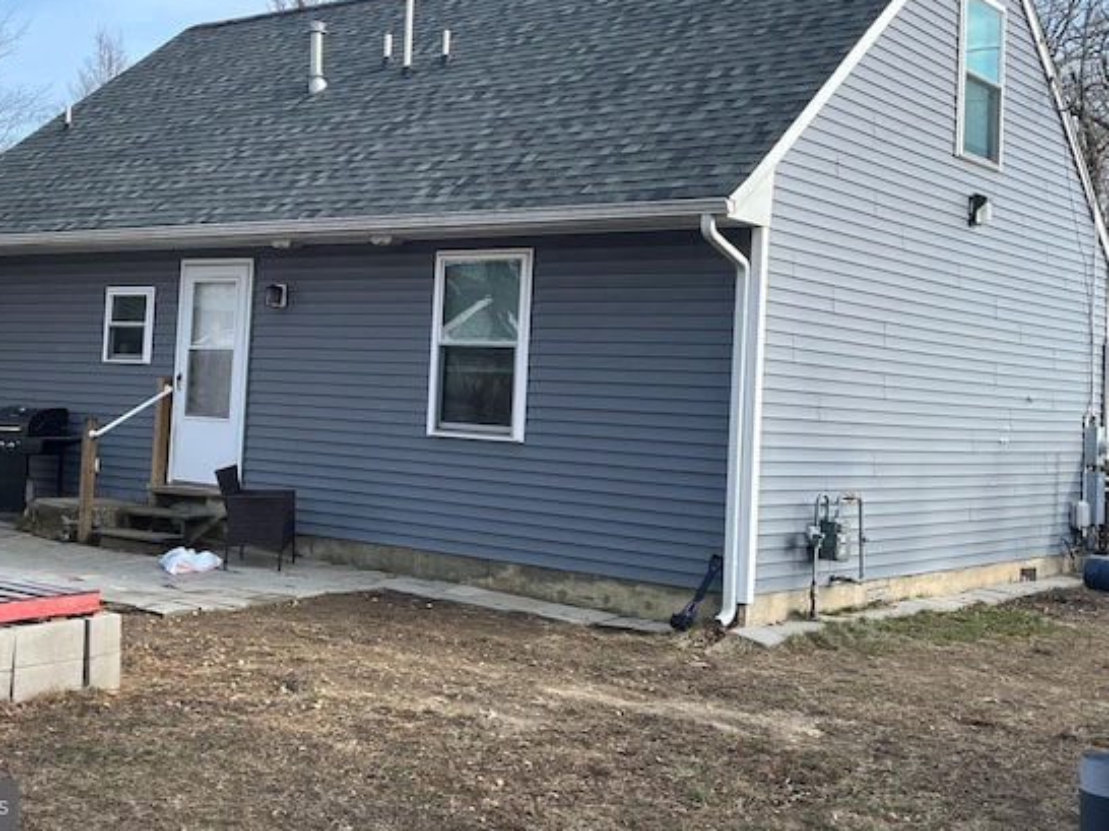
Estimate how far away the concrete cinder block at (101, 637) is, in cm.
587.5
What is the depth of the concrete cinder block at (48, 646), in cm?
568.8
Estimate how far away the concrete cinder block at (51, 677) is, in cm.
567.8
